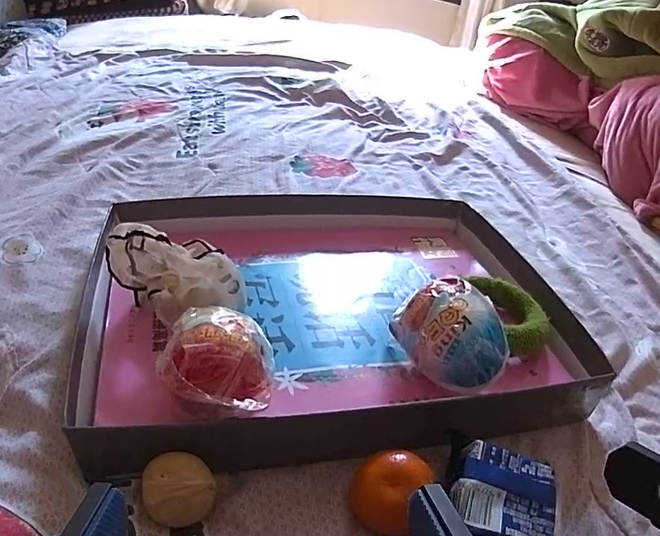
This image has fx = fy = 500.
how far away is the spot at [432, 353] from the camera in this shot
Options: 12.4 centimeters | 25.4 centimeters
25.4 centimeters
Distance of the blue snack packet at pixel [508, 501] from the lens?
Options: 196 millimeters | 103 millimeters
196 millimeters
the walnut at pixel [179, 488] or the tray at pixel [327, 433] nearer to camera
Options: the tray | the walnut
the walnut
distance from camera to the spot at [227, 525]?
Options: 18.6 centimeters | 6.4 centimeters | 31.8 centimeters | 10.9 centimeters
18.6 centimeters
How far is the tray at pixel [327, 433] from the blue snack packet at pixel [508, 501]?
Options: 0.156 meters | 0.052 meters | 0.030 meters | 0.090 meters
0.090 meters
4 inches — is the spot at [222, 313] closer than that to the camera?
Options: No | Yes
No
